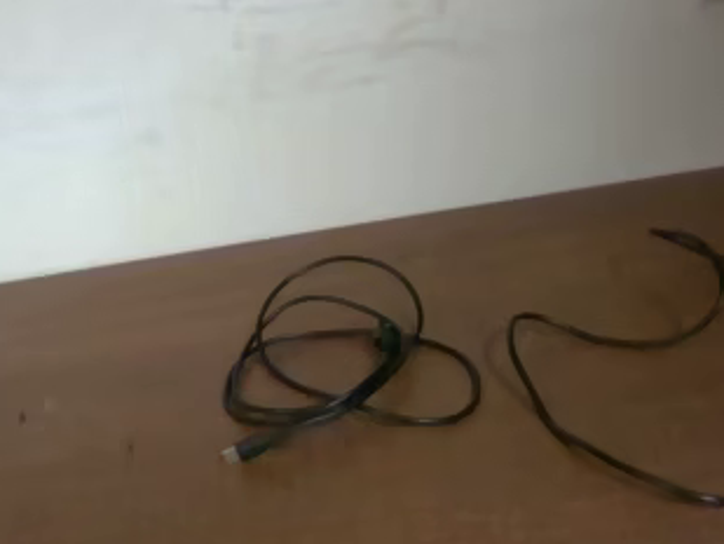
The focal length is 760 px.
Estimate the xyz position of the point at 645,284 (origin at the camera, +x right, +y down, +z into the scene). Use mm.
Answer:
(173, 9, 497)

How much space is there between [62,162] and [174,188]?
0.089 m

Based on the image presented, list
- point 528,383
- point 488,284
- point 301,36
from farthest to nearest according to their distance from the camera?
point 301,36 → point 488,284 → point 528,383

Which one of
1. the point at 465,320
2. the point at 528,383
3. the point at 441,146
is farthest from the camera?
the point at 441,146

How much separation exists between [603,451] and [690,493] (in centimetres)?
4.0

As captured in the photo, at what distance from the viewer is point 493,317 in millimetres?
480

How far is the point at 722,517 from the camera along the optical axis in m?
0.322

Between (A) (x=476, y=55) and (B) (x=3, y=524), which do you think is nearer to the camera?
(B) (x=3, y=524)

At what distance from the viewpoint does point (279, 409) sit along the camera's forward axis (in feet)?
1.345

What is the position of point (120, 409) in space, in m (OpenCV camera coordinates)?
(-0.141, 0.080, 0.427)

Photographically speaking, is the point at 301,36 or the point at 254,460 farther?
the point at 301,36

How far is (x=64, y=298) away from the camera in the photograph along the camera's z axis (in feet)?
1.864

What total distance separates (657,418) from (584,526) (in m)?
0.084

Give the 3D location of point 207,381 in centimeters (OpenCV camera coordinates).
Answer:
(-9.3, 6.5, 44.7)

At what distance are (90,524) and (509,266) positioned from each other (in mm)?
325

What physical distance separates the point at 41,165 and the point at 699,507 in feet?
1.617

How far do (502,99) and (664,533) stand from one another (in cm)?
37.1

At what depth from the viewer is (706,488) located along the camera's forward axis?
336 mm

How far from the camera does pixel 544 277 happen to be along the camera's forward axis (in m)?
0.517

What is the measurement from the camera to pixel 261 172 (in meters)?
0.600

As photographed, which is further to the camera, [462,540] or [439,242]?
[439,242]

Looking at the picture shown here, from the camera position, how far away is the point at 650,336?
44.5 centimetres

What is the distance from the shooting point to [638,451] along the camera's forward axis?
1.183 feet
